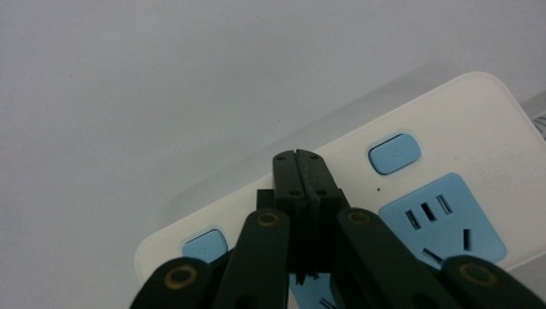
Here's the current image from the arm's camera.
the spot at pixel column 201, row 112 depth from viewpoint (centimetres):
15.3
straight-line distance the spot at pixel column 487, row 139 to the spot at pixel column 523, row 134 (centimetres):
1.3
range the spot at pixel column 106, row 65 to the spot at pixel column 292, row 294 (centimetres):
16.1
